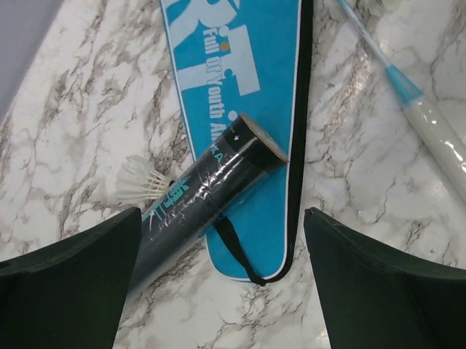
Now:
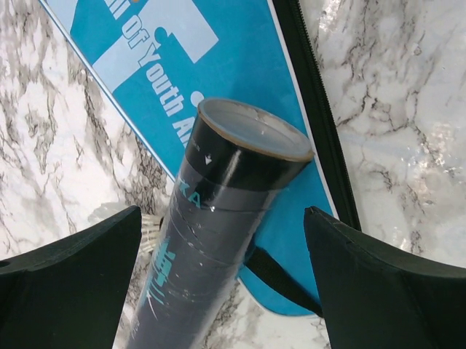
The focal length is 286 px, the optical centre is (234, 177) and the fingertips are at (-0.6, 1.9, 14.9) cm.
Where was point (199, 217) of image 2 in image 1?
[217, 168]
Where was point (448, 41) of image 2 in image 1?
[373, 141]
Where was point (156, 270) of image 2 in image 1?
[168, 196]
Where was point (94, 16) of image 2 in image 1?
[193, 46]
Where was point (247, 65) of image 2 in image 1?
[269, 109]
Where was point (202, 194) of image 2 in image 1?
[224, 155]
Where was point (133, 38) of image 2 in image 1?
[211, 67]
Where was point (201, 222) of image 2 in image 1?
[217, 172]
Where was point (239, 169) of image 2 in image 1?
[251, 148]
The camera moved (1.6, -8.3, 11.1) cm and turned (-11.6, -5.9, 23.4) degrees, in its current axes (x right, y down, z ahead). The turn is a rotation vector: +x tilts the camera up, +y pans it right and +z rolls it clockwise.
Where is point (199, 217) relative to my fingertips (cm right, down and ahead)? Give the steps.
Same point in image 1: (217, 168)
Lens distortion: small
Corrected for the turn = (217, 168) rotated by (11.6, 5.9, -23.4) degrees = (232, 112)
Disparity in y = 112 - 217 = -105 px
Pixels from centre = 112 - 177 = -65 px
Depth = (focal length * move down - pixels from centre * move ahead) / disparity = (286 * (-8.3) - (-65) * 11.1) / (-105) = (-2373.8 - (-721.5)) / (-105) = -1652.3 / (-105) = 15.7 cm
Right of the camera = (x - centre x) * depth / focal length = (199 - 234) * 15.7 / 286 = -1.9 cm
Down from the camera = (y - centre y) * depth / focal length = (217 - 177) * 15.7 / 286 = 2.2 cm
From the fingertips = (right, down, depth) - fingertips = (-1.9, 2.2, 15.7) - (-0.6, 1.9, 14.9) = (-1.3, 0.3, 0.8) cm
If I closed now, would that point be between the fingertips? yes
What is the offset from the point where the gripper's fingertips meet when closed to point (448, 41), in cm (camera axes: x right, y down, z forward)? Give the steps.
Same point in image 1: (373, 141)
Lens distortion: small
Corrected for the turn = (373, 141) rotated by (11.6, 5.9, -23.4) degrees = (380, 10)
Disparity in x = 380 - 448 = -68 px
Pixels from centre = 380 - 234 = 146 px
Depth = (focal length * move right - pixels from centre * move ahead) / disparity = (286 * 1.6 - 146 * 11.1) / (-68) = (457.6 - 1620.6) / (-68) = -1163 / (-68) = 17.1 cm
Right of the camera ~ 12.9 cm
Down from the camera ~ -8.3 cm
From the fingertips = (right, down, depth) - fingertips = (12.9, -8.3, 17.1) - (-0.6, 1.9, 14.9) = (13.5, -10.2, 2.2) cm
If I closed now, would that point be between the fingertips? no
